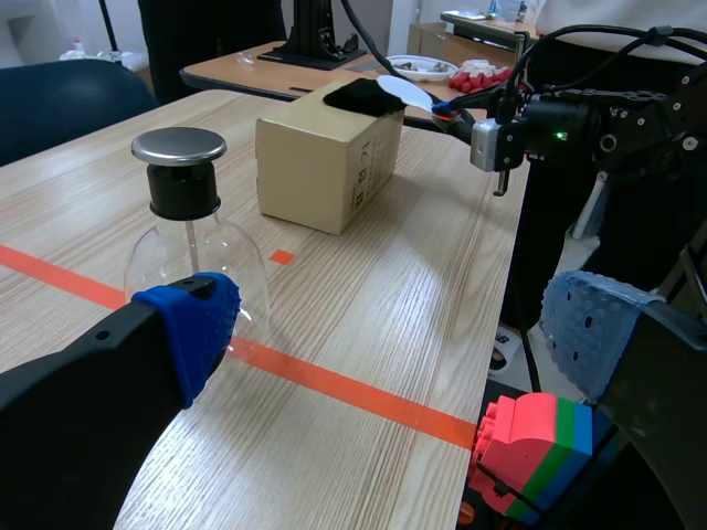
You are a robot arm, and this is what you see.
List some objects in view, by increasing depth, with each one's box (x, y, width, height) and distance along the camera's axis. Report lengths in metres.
colorful foam block: [469, 393, 123, 131]; 0.234 m
clear glass bottle: [124, 128, 146, 231]; 0.256 m
beige cardboard box: [255, 83, 148, 151]; 0.413 m
dark blue chair: [0, 60, 158, 107]; 0.606 m
white plate: [387, 55, 71, 27]; 0.989 m
black monitor stand: [258, 0, 108, 71]; 1.031 m
brown cardboard box: [408, 22, 106, 45]; 2.149 m

